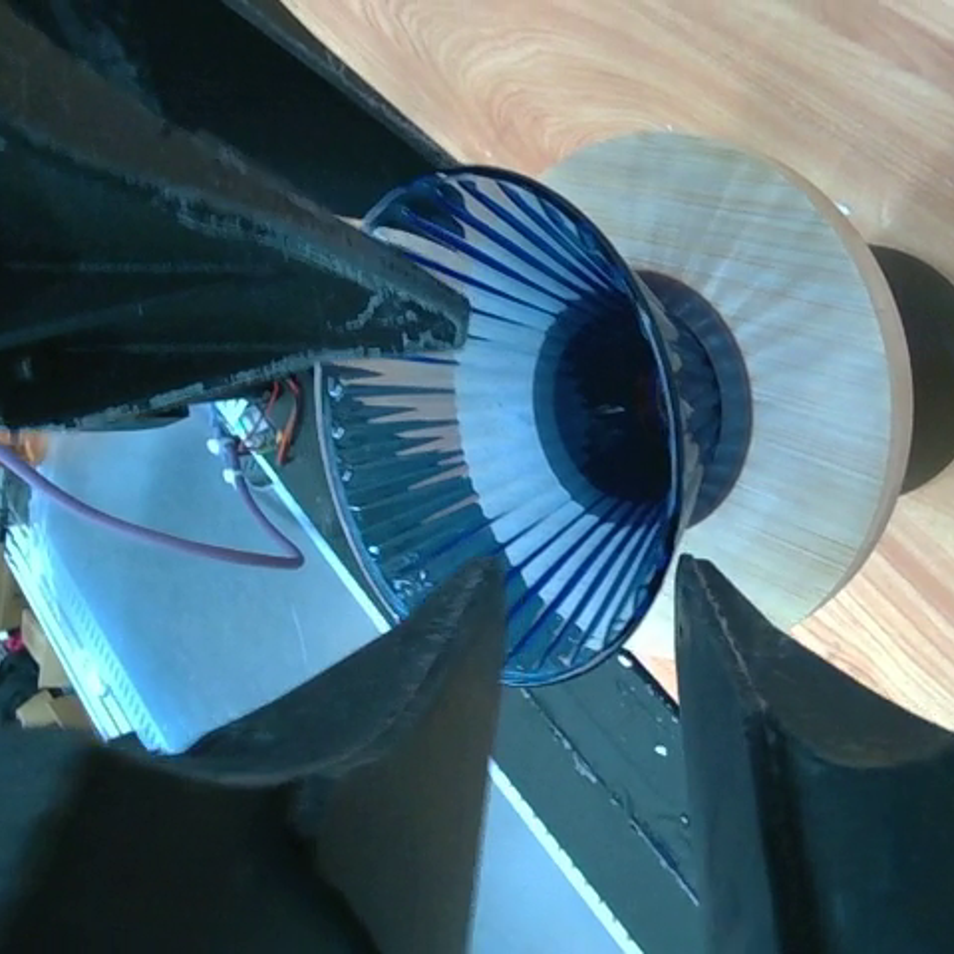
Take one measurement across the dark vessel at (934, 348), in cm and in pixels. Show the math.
Real size ≈ 6.9 cm
Endpoints: (924, 261), (949, 464)
Size in pixels = sqrt((949 - 924)^2 + (464 - 261)^2) = 205 px
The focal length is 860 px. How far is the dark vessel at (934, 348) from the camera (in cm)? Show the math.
Depth = focal length * real size / size in pixels = 860 * 6.9 / 205 = 28.9 cm
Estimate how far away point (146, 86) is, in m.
0.148
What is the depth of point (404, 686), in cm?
8.8
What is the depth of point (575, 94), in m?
0.366
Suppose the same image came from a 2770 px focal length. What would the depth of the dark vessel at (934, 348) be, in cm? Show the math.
Depth = focal length * real size / size in pixels = 2770 * 6.9 / 205 = 93.2 cm
